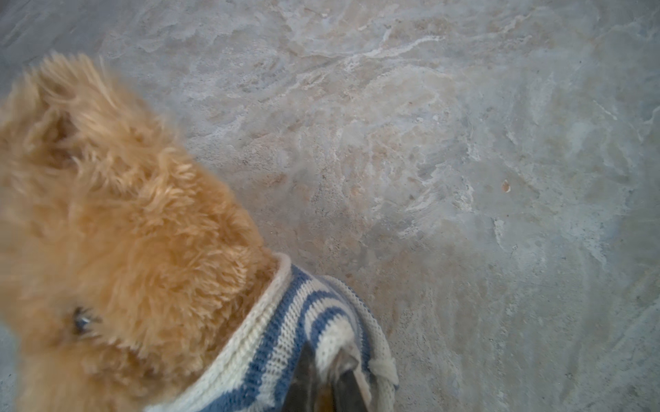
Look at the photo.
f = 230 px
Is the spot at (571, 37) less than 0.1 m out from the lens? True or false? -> False
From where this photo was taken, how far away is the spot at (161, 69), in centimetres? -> 30 cm
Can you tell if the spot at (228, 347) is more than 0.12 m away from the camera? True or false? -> False
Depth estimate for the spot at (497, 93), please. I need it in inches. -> 10 in
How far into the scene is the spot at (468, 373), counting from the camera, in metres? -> 0.19 m
